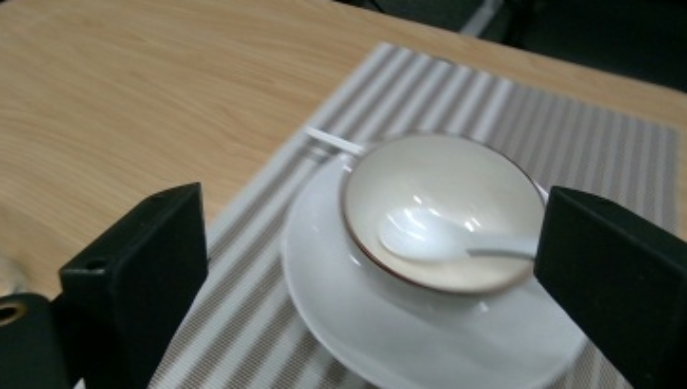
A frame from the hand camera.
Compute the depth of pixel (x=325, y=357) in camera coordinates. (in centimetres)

Estimated at 25 cm.

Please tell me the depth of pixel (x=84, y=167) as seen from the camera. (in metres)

Looks like 0.34 m.

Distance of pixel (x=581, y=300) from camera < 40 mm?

no

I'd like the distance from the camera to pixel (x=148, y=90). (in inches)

Its depth is about 16 in.

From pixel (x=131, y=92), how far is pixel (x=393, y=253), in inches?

The distance is about 13 in.

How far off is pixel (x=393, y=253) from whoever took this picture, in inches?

Close to 9 in.

